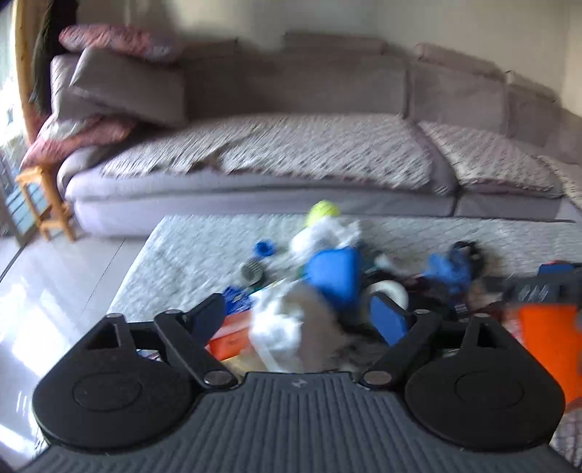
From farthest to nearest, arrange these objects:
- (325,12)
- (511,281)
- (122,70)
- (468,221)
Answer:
(325,12)
(122,70)
(468,221)
(511,281)

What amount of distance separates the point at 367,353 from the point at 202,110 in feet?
4.345

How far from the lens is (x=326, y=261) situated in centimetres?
26.0

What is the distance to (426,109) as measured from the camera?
1.154 meters

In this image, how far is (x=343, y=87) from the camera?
44.14 inches

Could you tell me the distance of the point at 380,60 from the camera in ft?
3.423

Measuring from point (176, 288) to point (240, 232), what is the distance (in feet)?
0.428

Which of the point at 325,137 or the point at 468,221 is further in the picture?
the point at 325,137

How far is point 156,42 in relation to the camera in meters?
0.725

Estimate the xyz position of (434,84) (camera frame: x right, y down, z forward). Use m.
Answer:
(0.652, -0.772, 1.086)

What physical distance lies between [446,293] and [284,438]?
267 millimetres

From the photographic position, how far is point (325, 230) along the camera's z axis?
0.327m

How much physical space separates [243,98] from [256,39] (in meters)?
0.315

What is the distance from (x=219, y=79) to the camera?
3.607 feet

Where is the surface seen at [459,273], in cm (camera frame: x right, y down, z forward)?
(17.8, 3.8, 27.3)

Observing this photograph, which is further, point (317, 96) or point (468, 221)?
point (317, 96)

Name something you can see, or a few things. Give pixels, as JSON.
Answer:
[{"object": "orange box", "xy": [227, 336]}]

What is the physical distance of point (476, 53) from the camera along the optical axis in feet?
3.231
